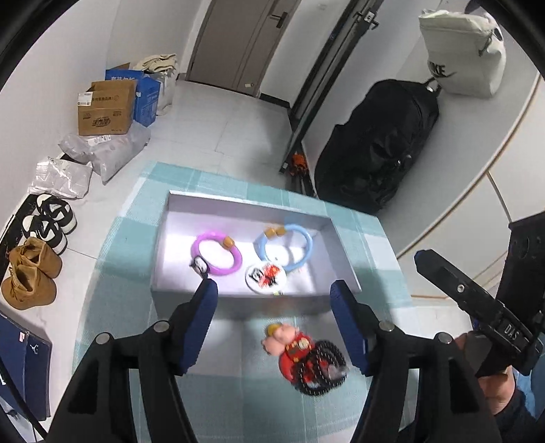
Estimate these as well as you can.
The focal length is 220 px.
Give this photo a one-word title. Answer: Sorting
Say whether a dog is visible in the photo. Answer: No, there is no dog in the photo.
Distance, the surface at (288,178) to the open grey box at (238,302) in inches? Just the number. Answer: 43.2
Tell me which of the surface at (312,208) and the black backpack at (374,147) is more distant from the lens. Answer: black backpack at (374,147)
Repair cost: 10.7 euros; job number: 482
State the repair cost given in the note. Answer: 10.7 euros
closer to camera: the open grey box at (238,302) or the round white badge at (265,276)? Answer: open grey box
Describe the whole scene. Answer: A black gripper reaches over a table with a pale green patterned cover, where an open box holds several small colourful items and a few more lie in front of it. Behind the table are a door, a white tiled floor, and bags hanging along the right side. Shoes, a cardboard box and plastic bags sit on the left.
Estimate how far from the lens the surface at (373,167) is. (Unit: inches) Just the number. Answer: 18.7
